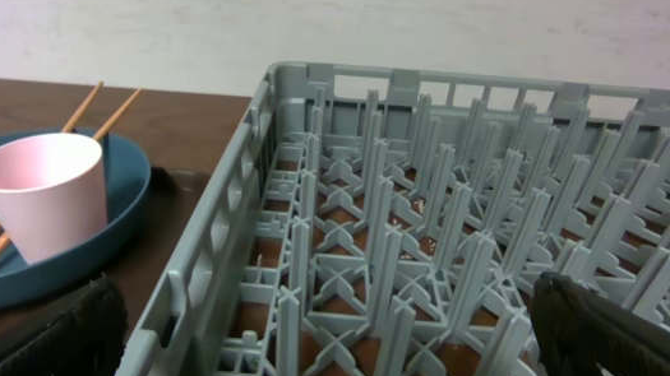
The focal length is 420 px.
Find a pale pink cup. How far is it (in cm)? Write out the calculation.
Pixel: (37, 176)
Endpoints: (24, 138), (77, 244)
Size in pixels = √((77 - 24)² + (244 - 138)²) = 119 px
Real size ≈ 8.8 cm
Depth = focal length × real size / size in pixels = 420 × 8.8 / 119 = 31.1 cm
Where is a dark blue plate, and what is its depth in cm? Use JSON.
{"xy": [14, 282], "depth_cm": 24.9}
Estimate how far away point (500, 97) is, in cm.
49.1
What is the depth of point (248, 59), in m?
0.590
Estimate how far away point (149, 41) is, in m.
0.585
